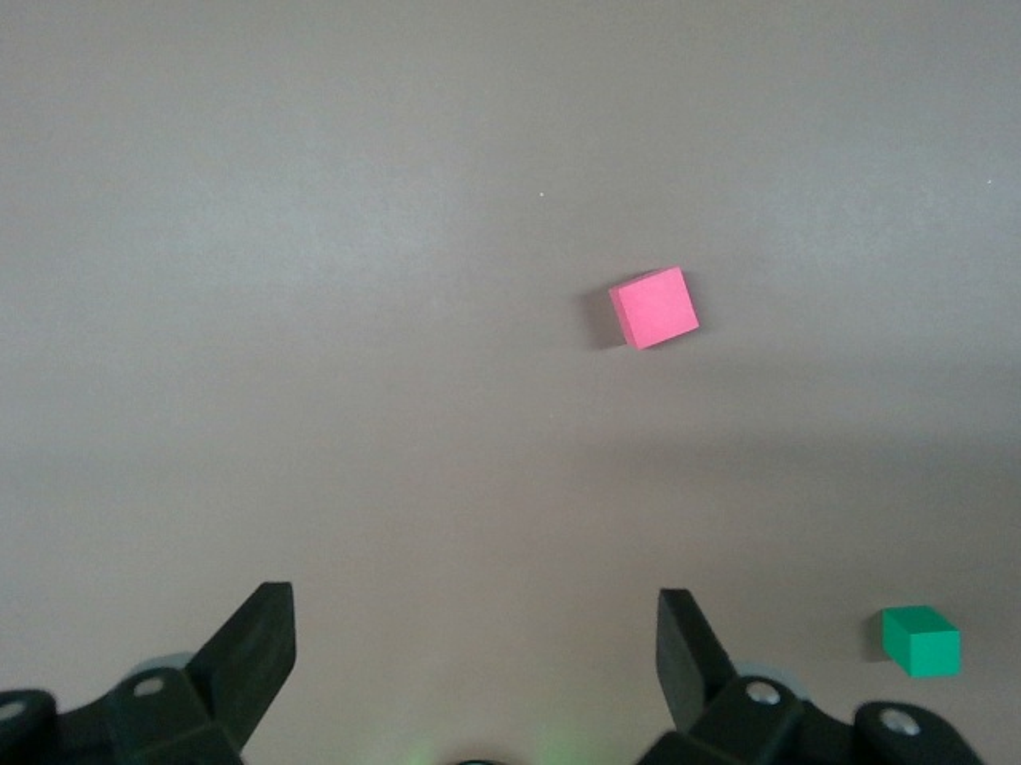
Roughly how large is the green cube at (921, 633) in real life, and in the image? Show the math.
Real size ≈ 7.2 cm
Edge pixels: (921, 606), (921, 676)
Apparent size = 676 - 606 = 70 px
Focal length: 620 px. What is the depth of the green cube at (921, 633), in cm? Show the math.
Distance from the camera = focal length × real size / apparent size = 620 × 7.2 / 70 = 63.8 cm
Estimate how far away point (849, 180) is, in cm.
59.7
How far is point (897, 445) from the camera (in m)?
0.640
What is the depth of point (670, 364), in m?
0.631
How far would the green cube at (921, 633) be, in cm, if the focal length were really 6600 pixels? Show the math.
Distance from the camera = focal length × real size / apparent size = 6600 × 7.2 / 70 = 678.9 cm
